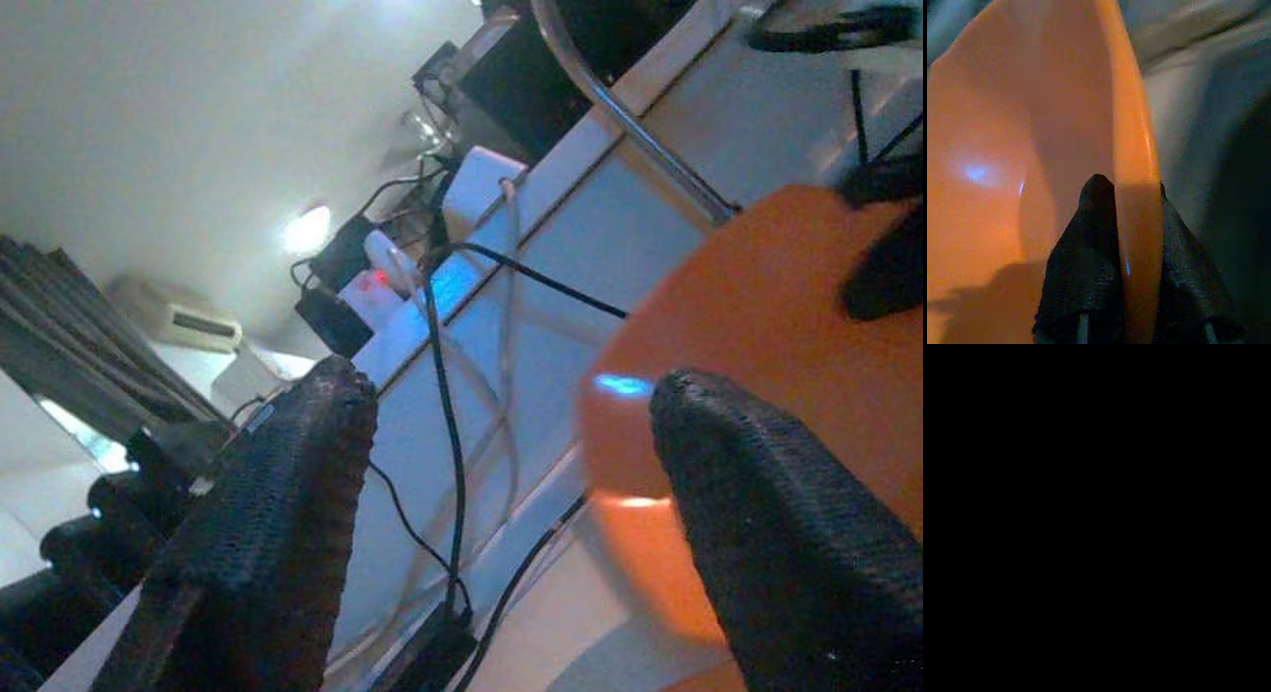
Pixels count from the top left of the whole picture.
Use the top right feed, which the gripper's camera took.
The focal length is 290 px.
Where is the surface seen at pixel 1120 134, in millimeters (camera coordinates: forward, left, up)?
(64, -5, 8)

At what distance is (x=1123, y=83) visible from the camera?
0.066 m

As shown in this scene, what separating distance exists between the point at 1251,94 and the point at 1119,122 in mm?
235

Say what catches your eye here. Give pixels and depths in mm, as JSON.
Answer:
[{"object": "orange plate", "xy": [1013, 164], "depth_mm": 195}]

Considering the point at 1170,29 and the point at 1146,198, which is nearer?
the point at 1146,198

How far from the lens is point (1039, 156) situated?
18.0cm

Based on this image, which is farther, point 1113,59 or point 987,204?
point 987,204

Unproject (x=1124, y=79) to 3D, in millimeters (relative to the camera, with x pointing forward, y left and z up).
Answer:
(66, -6, 22)

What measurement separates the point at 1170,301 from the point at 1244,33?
1.068 feet

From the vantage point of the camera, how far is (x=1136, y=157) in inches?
2.43

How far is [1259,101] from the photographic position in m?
0.252

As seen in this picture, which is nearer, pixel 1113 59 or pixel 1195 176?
pixel 1113 59

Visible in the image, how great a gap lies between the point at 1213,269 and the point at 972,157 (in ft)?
0.597

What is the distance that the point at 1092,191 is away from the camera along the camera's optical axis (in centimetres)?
7.6

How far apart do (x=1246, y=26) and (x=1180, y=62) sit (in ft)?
0.249

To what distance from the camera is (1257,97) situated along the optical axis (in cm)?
25.1

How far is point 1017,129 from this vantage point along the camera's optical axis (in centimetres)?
18.4

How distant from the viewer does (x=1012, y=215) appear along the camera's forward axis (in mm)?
197
